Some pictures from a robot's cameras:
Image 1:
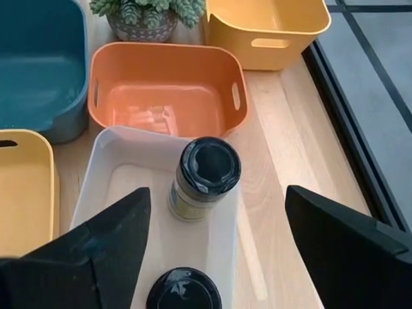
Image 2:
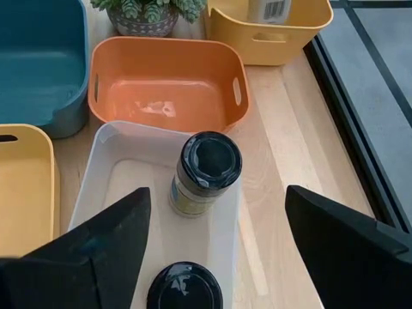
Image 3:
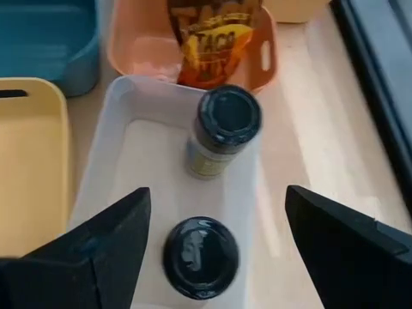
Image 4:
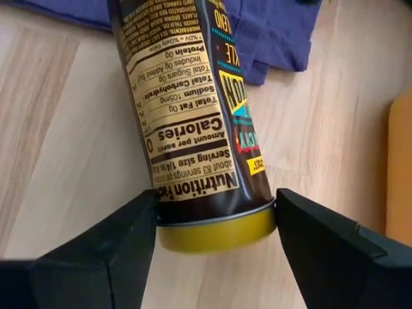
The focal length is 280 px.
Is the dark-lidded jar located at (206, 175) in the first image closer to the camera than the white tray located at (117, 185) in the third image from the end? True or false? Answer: true
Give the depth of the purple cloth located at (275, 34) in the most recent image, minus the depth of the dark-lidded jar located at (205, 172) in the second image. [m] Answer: -0.053 metres
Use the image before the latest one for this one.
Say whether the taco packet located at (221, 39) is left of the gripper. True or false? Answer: false
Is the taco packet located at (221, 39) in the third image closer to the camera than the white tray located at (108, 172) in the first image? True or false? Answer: true
